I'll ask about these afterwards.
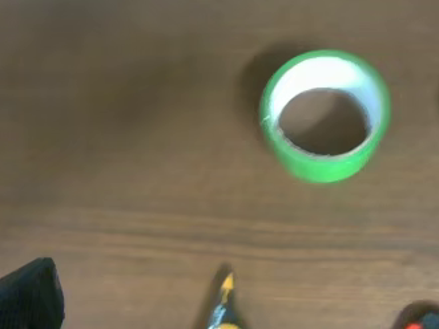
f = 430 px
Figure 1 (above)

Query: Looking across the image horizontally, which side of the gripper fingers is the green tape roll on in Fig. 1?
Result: right
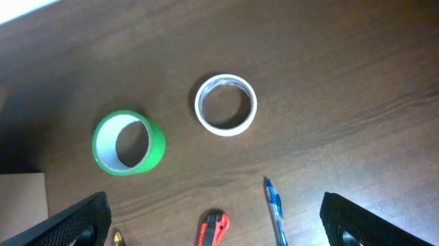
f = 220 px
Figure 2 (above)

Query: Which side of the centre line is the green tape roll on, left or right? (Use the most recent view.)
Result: left
